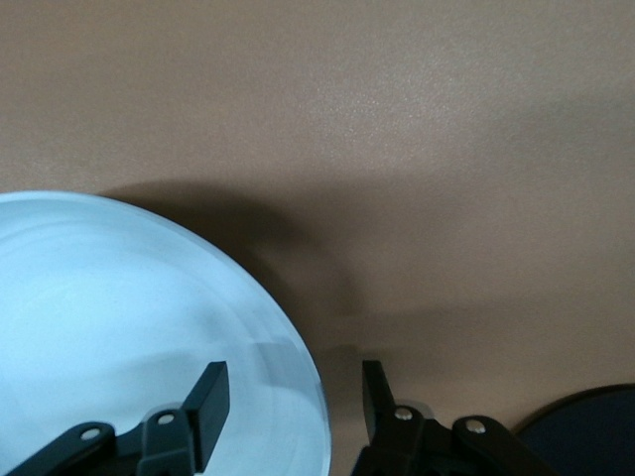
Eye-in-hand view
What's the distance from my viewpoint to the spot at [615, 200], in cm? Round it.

Approximately 15 centimetres

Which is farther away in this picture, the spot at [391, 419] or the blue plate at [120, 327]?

The blue plate at [120, 327]

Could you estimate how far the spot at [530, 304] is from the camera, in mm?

Approximately 163 millimetres

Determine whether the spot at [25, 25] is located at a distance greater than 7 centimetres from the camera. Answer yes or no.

Yes

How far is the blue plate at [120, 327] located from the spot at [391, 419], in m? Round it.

Approximately 0.12 metres

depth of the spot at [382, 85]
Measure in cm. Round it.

Approximately 15 centimetres

